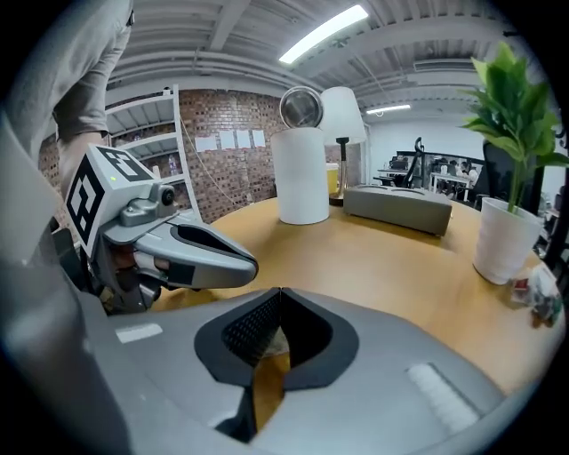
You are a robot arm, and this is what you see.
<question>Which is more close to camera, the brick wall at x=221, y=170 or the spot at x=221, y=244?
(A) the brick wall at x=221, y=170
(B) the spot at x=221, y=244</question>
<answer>B</answer>
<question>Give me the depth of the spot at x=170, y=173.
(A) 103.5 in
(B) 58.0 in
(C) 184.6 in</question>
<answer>B</answer>
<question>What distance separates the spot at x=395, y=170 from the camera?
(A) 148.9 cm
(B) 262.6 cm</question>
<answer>B</answer>
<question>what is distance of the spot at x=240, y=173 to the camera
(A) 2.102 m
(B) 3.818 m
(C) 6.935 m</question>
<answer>A</answer>
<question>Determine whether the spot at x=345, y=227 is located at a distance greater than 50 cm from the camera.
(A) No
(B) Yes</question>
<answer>A</answer>
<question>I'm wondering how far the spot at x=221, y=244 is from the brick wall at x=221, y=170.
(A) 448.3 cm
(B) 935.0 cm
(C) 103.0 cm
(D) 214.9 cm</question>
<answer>D</answer>
